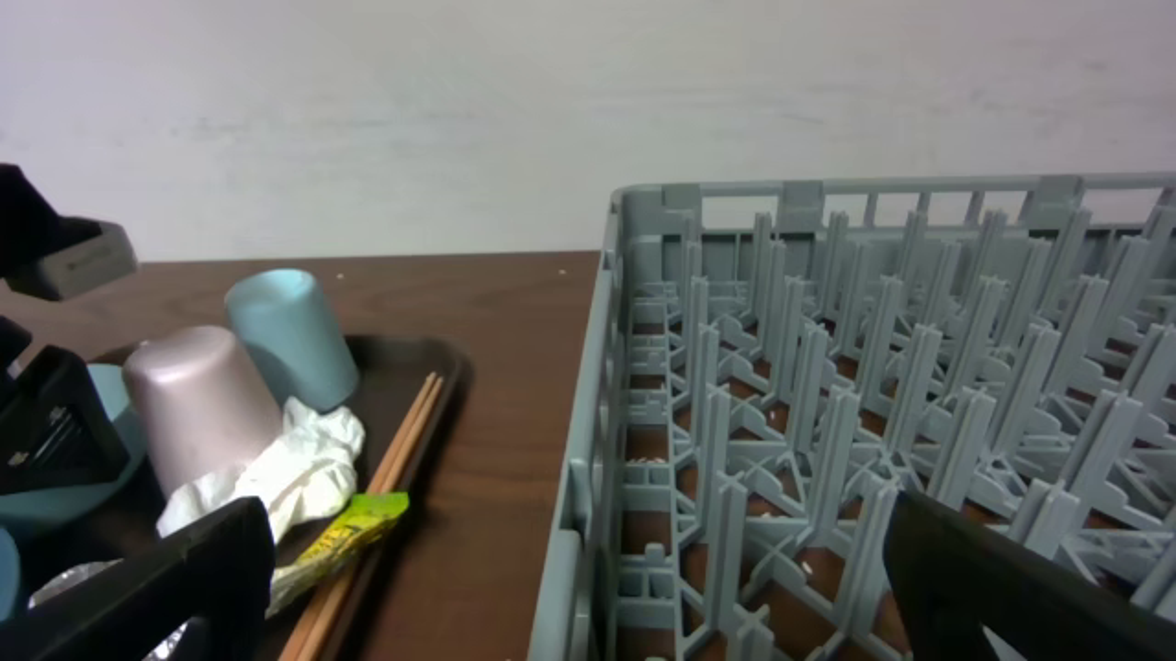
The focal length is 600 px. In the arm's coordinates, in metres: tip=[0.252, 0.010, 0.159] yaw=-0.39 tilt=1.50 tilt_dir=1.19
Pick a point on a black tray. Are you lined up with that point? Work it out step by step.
Black tray: pixel (113, 533)
Going straight down, the gripper lands: below the image
Offset right in the image ≈ -0.269 m
Offset up in the image ≈ 0.160 m
Image right, in the arm's axes = (cos(yaw), sin(yaw)) = (cos(-0.39), sin(-0.39)) = (0.925, -0.380)
Image up, in the arm's axes = (-sin(yaw), cos(yaw)) = (0.380, 0.925)
Move = offset right × image right + offset up × image up = -0.269 × (0.925, -0.380) + 0.160 × (0.380, 0.925) = (-0.188, 0.250) m
Goal = tip + move = (0.252, 0.010) + (-0.188, 0.250) = (0.064, 0.260) m
Distance to move = √((-0.188)² + 0.250²) = 0.313 m
Lined up (within 0.02 m)? 0.313 ≥ 0.02, so no
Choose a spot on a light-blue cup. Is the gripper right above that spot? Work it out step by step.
Light-blue cup: pixel (283, 322)
Going straight down, the gripper lands: below the image
Offset right in the image ≈ -0.194 m
Offset up in the image ≈ 0.259 m
Image right, in the arm's axes = (cos(yaw), sin(yaw)) = (cos(-0.39), sin(-0.39)) = (0.925, -0.380)
Image up, in the arm's axes = (-sin(yaw), cos(yaw)) = (0.380, 0.925)
Move = offset right × image right + offset up × image up = -0.194 × (0.925, -0.380) + 0.259 × (0.380, 0.925) = (-0.081, 0.313) m
Goal = tip + move = (0.252, 0.010) + (-0.081, 0.313) = (0.171, 0.323) m
Distance to move = √((-0.081)² + 0.313²) = 0.323 m
Lined up (within 0.02 m)? 0.323 ≥ 0.02, so no
